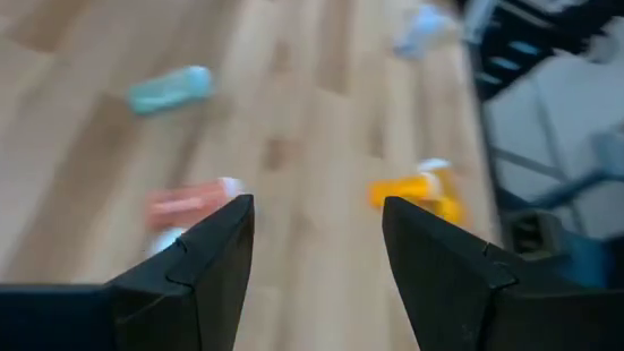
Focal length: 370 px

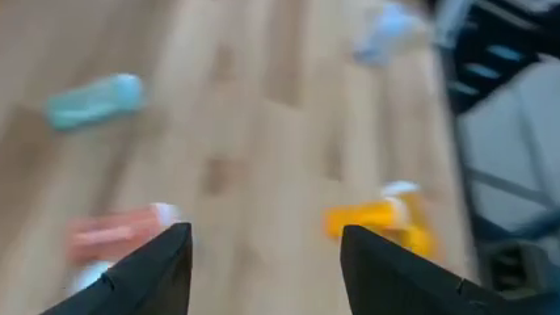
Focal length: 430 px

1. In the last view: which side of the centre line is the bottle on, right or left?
left
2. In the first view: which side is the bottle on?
left
